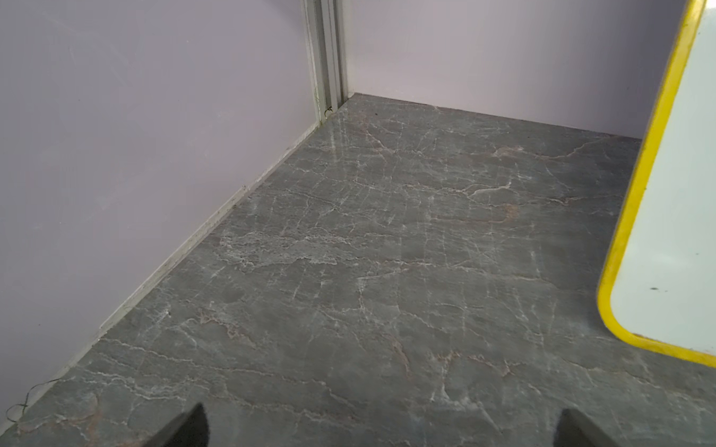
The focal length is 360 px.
Measured from the camera, point <324, 326> is 22.4 cm away.
In the real scene, point <709, 396> and point <453, 178> are separated by 21.6 cm, point to point.
The camera depth at point <675, 307> is 17.1 cm.
The distance between the camera and point <453, 178> comes out to 32.8 cm.
From the viewpoint of this photo, point <640, 298> is 17.5 cm away.
The 3D distance between point <640, 298> and point <685, 378> comes to 5.7 cm.
